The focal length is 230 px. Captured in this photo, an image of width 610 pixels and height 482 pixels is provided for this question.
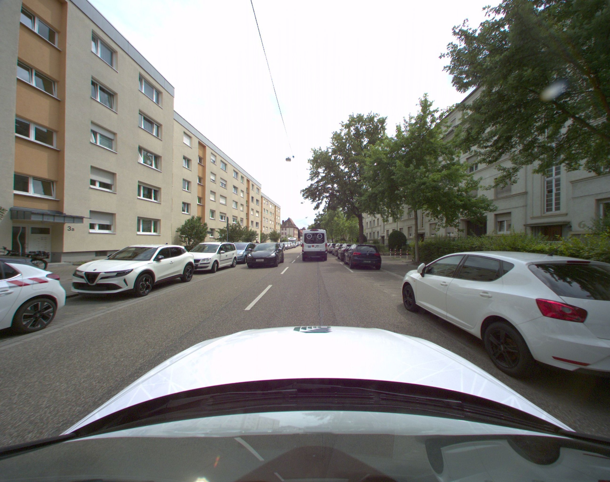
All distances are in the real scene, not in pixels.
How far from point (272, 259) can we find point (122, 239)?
1119cm

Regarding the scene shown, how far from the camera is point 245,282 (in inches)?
361

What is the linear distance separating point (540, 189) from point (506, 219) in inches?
127

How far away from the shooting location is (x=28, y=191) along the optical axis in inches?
455

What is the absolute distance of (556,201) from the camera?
15.0 metres

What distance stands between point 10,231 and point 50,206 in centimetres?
227

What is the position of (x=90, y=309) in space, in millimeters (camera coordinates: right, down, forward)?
(-5463, 1714, 5708)

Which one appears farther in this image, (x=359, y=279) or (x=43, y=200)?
(x=43, y=200)

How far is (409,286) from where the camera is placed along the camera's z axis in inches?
207

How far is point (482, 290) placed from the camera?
3.13 metres

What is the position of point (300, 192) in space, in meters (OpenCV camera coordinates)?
(-1.21, -6.49, 31.80)

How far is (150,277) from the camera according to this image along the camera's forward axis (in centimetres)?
719

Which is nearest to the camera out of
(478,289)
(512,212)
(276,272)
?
(478,289)

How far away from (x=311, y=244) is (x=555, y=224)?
51.3 feet

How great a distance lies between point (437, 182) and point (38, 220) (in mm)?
20754

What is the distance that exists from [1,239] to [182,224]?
55.5 ft

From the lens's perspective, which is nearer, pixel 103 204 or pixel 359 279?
pixel 359 279

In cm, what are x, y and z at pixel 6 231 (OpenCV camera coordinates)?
(-1384, -38, 1042)

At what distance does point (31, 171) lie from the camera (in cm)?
1162

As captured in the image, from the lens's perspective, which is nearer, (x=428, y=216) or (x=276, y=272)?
(x=276, y=272)

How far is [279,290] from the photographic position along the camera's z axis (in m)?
7.42

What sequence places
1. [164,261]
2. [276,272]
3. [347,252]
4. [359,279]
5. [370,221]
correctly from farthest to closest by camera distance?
[370,221], [347,252], [276,272], [359,279], [164,261]

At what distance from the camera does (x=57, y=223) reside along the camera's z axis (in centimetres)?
1278
